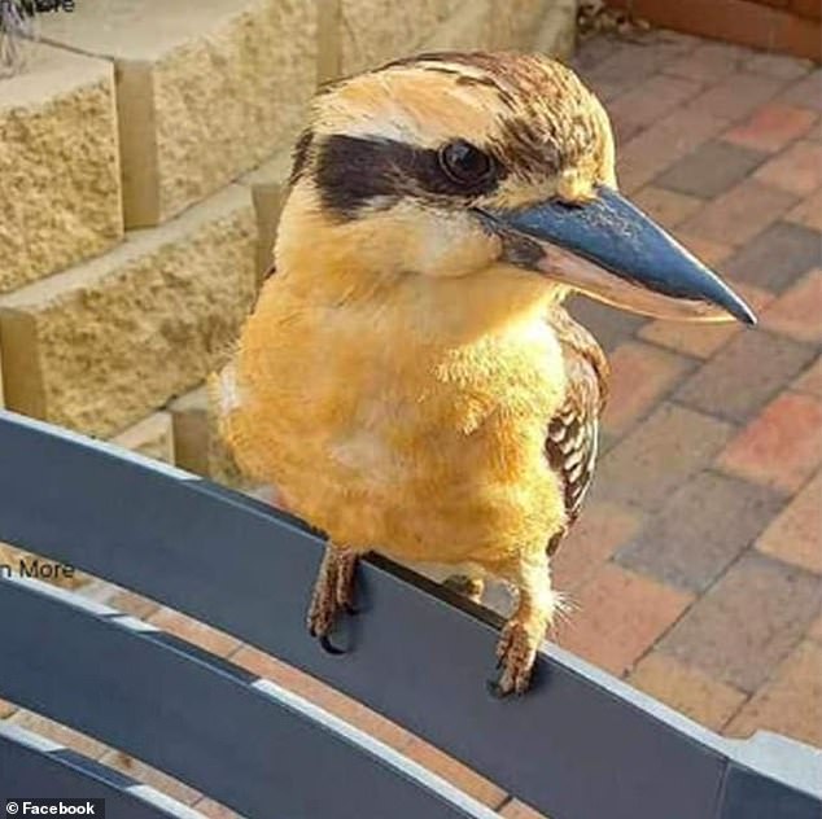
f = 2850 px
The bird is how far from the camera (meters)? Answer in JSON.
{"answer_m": 0.769}
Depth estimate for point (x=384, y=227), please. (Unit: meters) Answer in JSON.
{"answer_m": 0.754}
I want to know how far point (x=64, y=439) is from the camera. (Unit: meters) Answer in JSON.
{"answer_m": 0.805}
